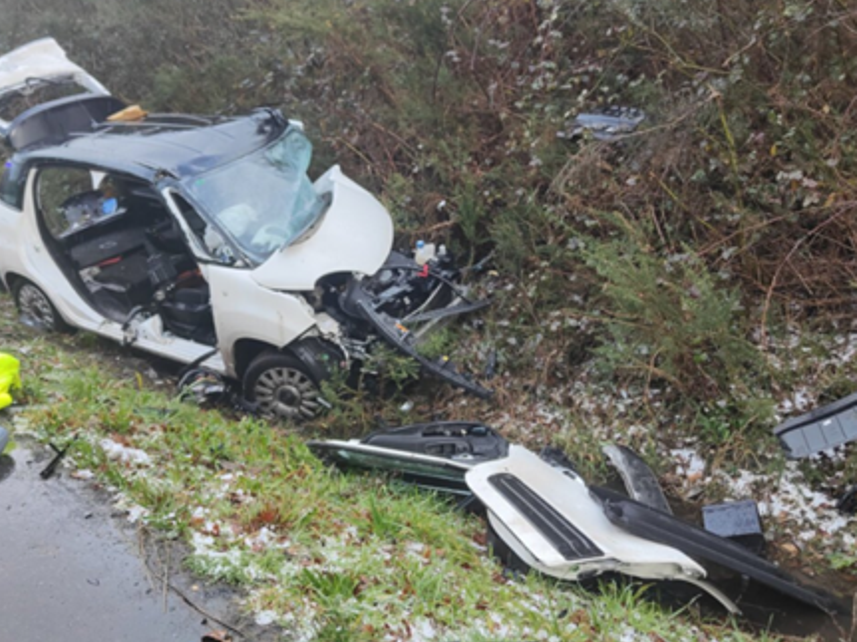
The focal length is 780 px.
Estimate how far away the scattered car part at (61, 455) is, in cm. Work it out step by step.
Endpoints: (74, 432), (44, 479)
Real size ≈ 30.6 cm
Size in the image = √((74 − 44)² + (479 − 432)²) = 56 px
Distance from the camera = focal length × real size / size in the image = 780 × 30.6 / 56 = 426.2 cm
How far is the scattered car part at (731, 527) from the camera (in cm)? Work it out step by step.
Endpoints: (703, 526), (762, 526)
Real size ≈ 29.6 cm
Size in the image = 762 − 703 = 59 px
Distance from the camera = focal length × real size / size in the image = 780 × 29.6 / 59 = 391.3 cm
